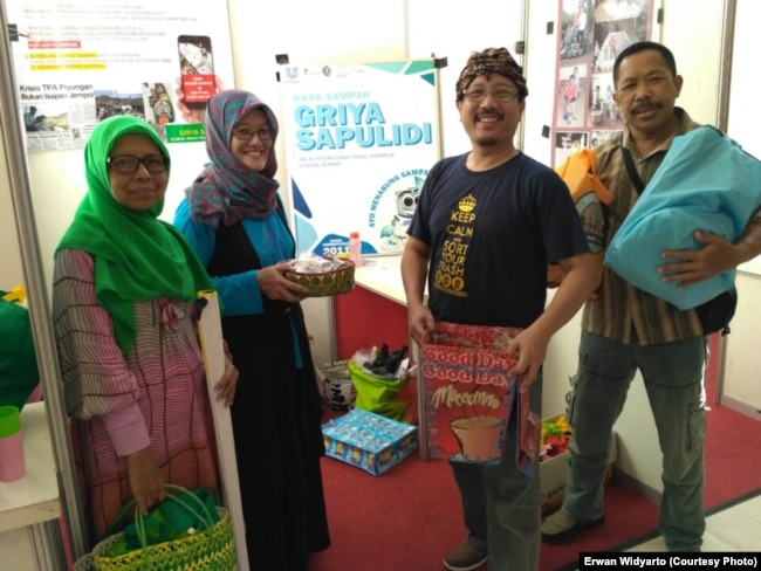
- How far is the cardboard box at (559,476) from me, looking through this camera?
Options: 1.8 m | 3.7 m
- 3.7 m
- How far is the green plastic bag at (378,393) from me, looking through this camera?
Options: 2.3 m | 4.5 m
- 4.5 m
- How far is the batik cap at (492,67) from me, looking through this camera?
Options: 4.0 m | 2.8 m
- 2.8 m
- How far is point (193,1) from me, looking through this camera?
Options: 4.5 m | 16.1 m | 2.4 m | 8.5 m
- 4.5 m
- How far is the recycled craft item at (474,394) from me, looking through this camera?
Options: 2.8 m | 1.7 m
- 2.8 m
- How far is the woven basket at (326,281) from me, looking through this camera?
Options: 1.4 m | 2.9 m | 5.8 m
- 2.9 m
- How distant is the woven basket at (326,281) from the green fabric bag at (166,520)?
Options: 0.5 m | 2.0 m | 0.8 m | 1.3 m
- 0.8 m
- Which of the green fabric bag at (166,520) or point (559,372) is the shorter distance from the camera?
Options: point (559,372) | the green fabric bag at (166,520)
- the green fabric bag at (166,520)
